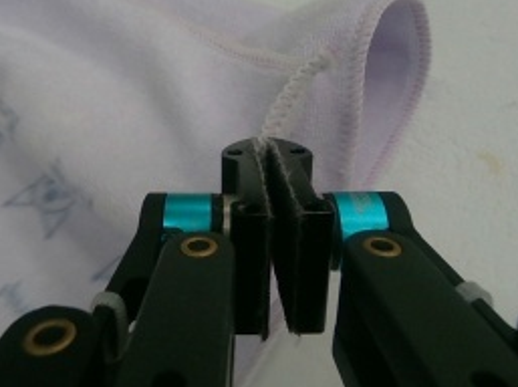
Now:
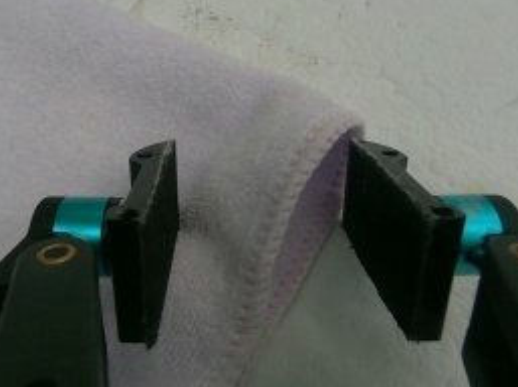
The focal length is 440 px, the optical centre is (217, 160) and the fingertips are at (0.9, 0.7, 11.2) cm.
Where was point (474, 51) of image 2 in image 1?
[482, 74]
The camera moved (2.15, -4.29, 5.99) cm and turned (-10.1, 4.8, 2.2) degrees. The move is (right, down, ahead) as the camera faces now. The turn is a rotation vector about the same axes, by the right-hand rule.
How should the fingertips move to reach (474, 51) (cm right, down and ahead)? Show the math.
Same point in image 1: (482, 74)
Lens distortion: small
Without the rotation = (482, 74) rotated by (10.1, -4.8, -2.2) degrees = (441, -14)
Parallax in y = -14 − 51 = -65 px
Pixels from centre = -14 − 160 = -174 px
Depth = (focal length × move down − pixels from centre × move ahead) / parallax = (440 × (-4.29) − (-174) × 5.99) / (-65) = (-1887.6 − (-1042.26)) / (-65) = -845.34 / (-65) = 13.0 cm
Right of the camera = (x − centre x) × depth / focal length = (474 − 217) × 13.0 / 440 = 7.6 cm
Down from the camera = (y − centre y) × depth / focal length = (51 − 160) × 13.0 / 440 = -3.2 cm
From the fingertips = (right, down, depth) − fingertips = (7.6, -3.2, 13.0) − (0.9, 0.7, 11.2) = (6.7, -3.9, 1.8) cm
Between the fingers? no
